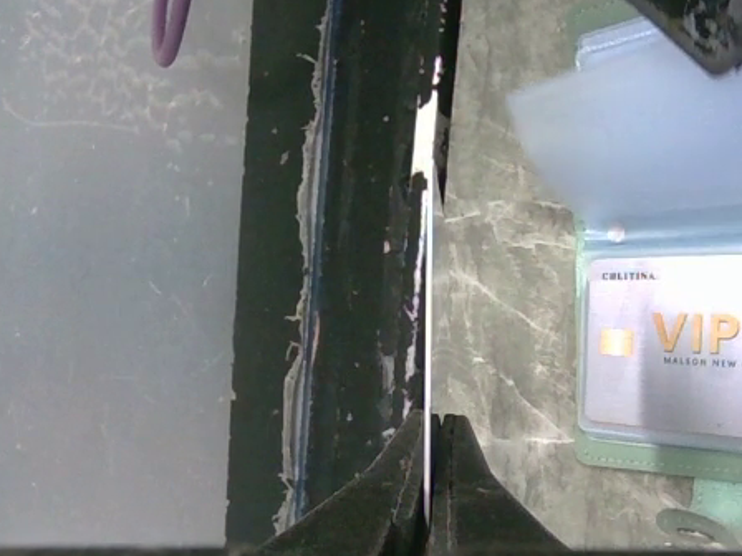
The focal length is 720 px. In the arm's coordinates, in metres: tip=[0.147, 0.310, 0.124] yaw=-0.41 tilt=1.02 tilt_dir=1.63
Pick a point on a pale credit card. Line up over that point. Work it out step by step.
Pale credit card: pixel (732, 340)
Spot straight below the gripper: (638, 396)
Offset right in the picture ~ 0.029 m
Offset up in the picture ~ 0.018 m
Picture right, in the arm's axes = (cos(yaw), sin(yaw)) = (cos(-0.41), sin(-0.41)) = (0.917, -0.399)
Picture up, in the arm's axes = (-sin(yaw), cos(yaw)) = (0.399, 0.917)
Move = offset right * picture right + offset up * picture up = 0.029 * (0.917, -0.399) + 0.018 * (0.399, 0.917) = (0.034, 0.005) m
Goal = tip + move = (0.147, 0.310) + (0.034, 0.005) = (0.181, 0.315) m
Distance to move = sqrt(0.034**2 + 0.005**2) = 0.034 m
Already lined up (within 0.02 m)? 0.034 >= 0.02, so no
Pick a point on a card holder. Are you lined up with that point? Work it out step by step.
Card holder: pixel (732, 174)
Spot straight below the gripper: (638, 396)
Offset right in the picture ~ 0.030 m
Offset up in the picture ~ 0.067 m
Picture right, in the arm's axes = (cos(yaw), sin(yaw)) = (cos(-0.41), sin(-0.41)) = (0.917, -0.399)
Picture up, in the arm's axes = (-sin(yaw), cos(yaw)) = (0.399, 0.917)
Move = offset right * picture right + offset up * picture up = 0.030 * (0.917, -0.399) + 0.067 * (0.399, 0.917) = (0.054, 0.049) m
Goal = tip + move = (0.147, 0.310) + (0.054, 0.049) = (0.201, 0.359) m
Distance to move = sqrt(0.054**2 + 0.049**2) = 0.073 m
Lined up (within 0.02 m)? 0.073 >= 0.02, so no
